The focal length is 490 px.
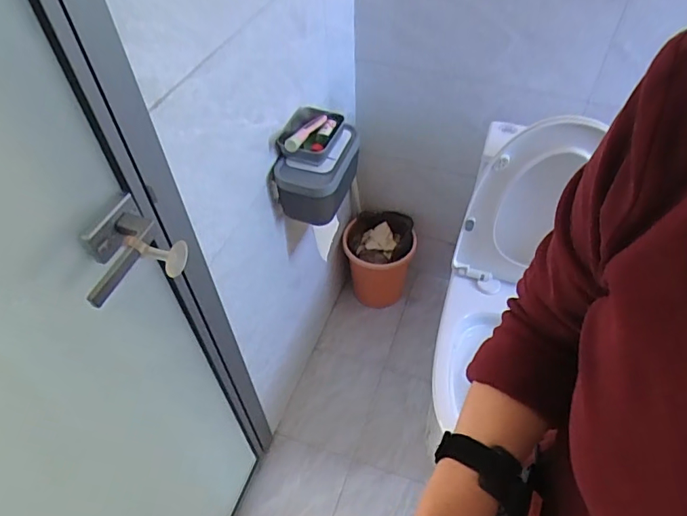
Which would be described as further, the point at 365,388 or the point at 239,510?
the point at 365,388

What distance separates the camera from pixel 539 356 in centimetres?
38.5

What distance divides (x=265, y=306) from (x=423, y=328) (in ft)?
2.033

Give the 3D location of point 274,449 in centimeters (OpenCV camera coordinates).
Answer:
(-18.3, 51.1, 132.9)

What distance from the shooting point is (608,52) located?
1.046m

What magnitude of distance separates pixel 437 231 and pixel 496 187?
1.921 feet

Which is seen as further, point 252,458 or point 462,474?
point 252,458

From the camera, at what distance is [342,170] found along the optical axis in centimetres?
99.6

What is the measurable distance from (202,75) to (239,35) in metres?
0.099

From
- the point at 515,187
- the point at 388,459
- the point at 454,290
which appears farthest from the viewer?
the point at 388,459

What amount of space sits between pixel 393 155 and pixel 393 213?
0.614 ft

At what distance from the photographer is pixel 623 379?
0.233 meters

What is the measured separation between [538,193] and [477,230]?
6.31 inches

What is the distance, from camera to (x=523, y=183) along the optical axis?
3.314 feet

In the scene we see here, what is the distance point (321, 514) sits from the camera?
1259 millimetres

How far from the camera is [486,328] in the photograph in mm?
1204

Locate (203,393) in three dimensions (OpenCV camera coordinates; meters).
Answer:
(-0.363, 0.353, 1.307)

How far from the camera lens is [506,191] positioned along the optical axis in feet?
3.388

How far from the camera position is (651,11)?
987 mm

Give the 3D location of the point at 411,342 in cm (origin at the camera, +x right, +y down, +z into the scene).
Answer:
(21.5, 26.6, 152.8)

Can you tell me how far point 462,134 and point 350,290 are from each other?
0.575 m

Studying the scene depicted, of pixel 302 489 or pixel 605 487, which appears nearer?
pixel 605 487

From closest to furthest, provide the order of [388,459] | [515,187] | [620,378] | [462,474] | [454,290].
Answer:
[620,378] < [462,474] < [515,187] < [454,290] < [388,459]
